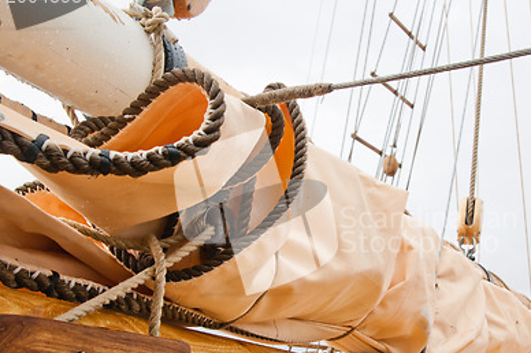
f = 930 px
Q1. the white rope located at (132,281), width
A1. About 2 cm

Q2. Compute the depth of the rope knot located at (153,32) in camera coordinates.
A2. About 195 cm

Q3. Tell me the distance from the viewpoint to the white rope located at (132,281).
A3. About 176 cm

